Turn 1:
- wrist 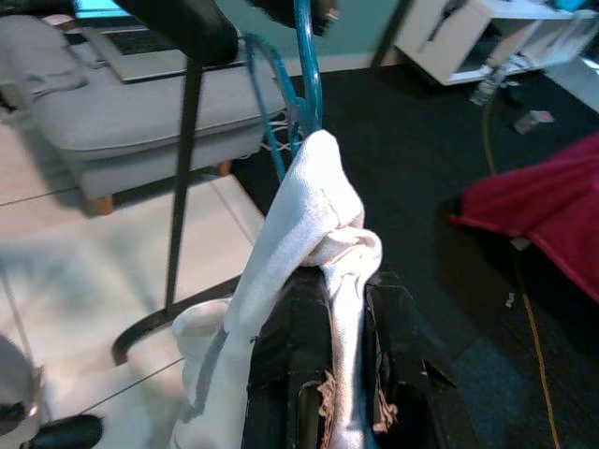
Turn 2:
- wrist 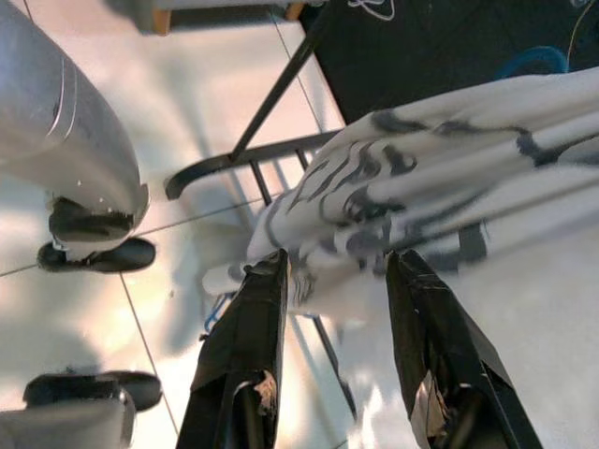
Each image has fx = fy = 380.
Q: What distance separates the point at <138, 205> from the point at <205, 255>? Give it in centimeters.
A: 37.2 cm
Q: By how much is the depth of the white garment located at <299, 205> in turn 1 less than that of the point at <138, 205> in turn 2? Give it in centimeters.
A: 34.7 cm
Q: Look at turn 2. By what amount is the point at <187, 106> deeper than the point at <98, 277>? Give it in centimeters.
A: 16.6 cm
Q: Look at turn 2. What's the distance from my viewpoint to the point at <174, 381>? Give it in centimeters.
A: 71.1 cm
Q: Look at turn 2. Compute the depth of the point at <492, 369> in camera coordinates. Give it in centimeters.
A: 6.5 cm
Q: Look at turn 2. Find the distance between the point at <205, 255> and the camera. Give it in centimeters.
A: 79.1 cm
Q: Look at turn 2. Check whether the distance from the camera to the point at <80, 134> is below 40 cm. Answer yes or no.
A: yes
